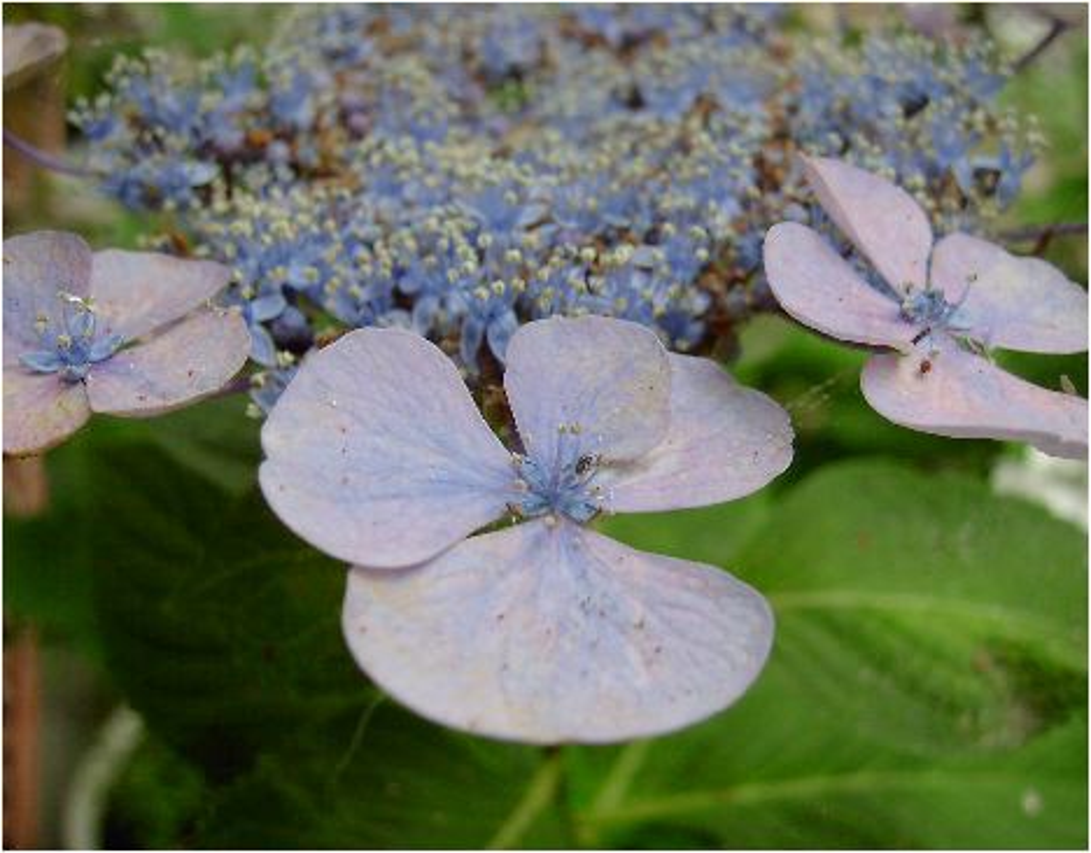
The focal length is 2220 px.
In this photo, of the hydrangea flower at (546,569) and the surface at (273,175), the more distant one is the surface at (273,175).
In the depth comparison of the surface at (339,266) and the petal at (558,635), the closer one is the petal at (558,635).
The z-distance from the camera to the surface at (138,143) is 8.4 in.
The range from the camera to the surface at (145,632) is 8.9 in.
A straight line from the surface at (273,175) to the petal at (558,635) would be 2.7 in long.
